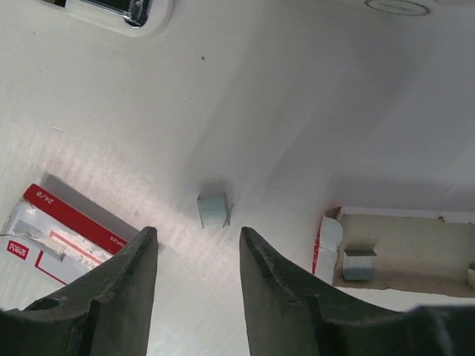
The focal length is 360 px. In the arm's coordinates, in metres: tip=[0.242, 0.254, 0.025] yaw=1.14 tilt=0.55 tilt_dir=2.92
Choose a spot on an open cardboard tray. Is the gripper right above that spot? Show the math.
Open cardboard tray: at (420, 242)
Spot straight below the gripper: (202, 216)
Offset right in the image ~ 0.100 m
Offset up in the image ~ -0.008 m
Image right, in the arm's axes = (cos(yaw), sin(yaw)) = (cos(1.14), sin(1.14)) = (0.418, 0.909)
Image up, in the arm's axes = (-sin(yaw), cos(yaw)) = (-0.909, 0.418)
Move = offset right * image right + offset up * image up = 0.100 * (0.418, 0.909) + (-0.008) * (-0.909, 0.418) = (0.049, 0.088) m
New position = tip + move = (0.242, 0.254) + (0.049, 0.088) = (0.291, 0.342) m
Length of the move = sqrt(0.049**2 + 0.088**2) = 0.101 m
Lined up (within 0.02 m)? 0.101 >= 0.02, so no
